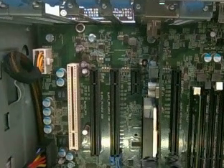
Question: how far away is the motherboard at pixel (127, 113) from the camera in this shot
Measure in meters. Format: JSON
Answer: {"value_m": 0.292}

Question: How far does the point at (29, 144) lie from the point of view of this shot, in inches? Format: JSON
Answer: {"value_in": 11.4}

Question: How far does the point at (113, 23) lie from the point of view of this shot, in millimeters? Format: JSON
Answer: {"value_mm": 278}

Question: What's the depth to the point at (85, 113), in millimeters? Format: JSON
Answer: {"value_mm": 296}

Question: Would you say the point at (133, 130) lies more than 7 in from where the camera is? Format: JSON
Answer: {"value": true}

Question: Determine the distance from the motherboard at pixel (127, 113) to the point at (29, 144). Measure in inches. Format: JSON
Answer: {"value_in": 4.0}

